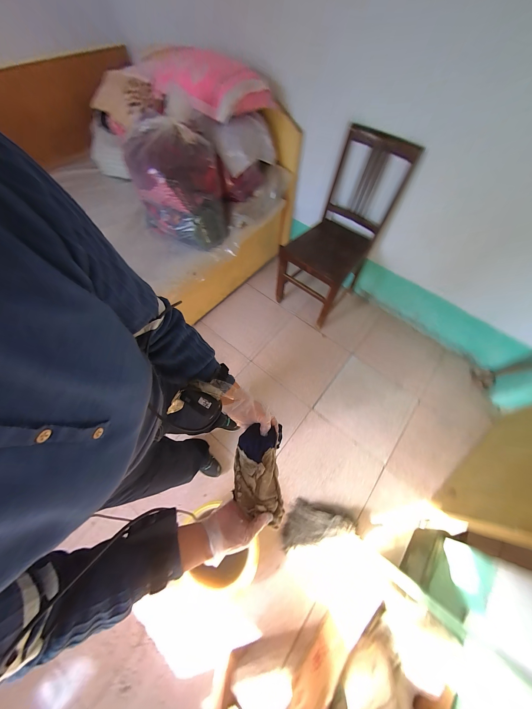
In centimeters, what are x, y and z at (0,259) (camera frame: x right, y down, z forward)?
(-18.0, -6.4, 15.2)

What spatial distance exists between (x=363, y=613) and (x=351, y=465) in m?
0.533

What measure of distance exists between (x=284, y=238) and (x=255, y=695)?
2.317m

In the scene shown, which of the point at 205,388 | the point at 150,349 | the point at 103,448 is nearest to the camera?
the point at 103,448

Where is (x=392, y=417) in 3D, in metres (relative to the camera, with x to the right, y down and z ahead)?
(0.738, 0.366, 1.302)

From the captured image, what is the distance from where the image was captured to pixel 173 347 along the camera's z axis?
0.381 meters

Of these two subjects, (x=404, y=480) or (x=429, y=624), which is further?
(x=404, y=480)

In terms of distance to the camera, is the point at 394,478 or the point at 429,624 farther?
the point at 394,478

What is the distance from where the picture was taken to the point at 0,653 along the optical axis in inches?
8.11

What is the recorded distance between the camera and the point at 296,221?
162.4 centimetres

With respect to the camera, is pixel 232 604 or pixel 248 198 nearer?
pixel 232 604

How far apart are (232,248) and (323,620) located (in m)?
1.840

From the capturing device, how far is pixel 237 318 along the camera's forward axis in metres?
1.589

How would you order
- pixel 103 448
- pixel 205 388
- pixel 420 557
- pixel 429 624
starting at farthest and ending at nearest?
pixel 420 557, pixel 429 624, pixel 205 388, pixel 103 448

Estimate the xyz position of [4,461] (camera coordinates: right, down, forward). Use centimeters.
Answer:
(-19.5, 8.0, 16.7)

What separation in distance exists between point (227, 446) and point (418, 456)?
3.448ft

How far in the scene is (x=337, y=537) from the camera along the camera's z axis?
992 mm

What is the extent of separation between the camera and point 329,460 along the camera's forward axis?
1223mm

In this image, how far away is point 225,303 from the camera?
1640 millimetres

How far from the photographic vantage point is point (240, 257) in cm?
146.9

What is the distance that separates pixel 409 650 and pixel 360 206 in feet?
6.479

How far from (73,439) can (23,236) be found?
0.583ft

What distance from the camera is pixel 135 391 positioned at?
0.899ft
